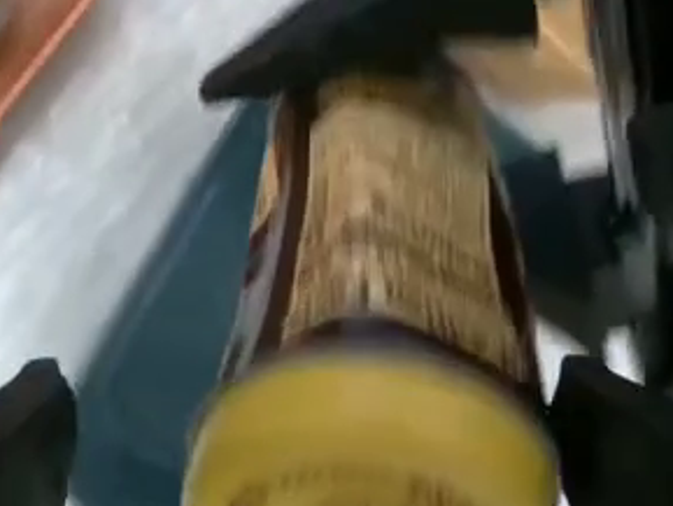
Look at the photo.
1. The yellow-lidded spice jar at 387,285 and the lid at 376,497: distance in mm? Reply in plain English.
I'd say 28 mm.
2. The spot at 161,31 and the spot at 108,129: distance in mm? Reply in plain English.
I'd say 50 mm.
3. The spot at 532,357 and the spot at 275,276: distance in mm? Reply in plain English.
I'd say 38 mm.
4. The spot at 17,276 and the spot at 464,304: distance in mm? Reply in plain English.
I'd say 257 mm.
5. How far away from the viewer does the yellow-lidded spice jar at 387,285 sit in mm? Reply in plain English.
I'd say 102 mm.
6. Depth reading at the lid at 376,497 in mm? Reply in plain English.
About 89 mm from the camera.
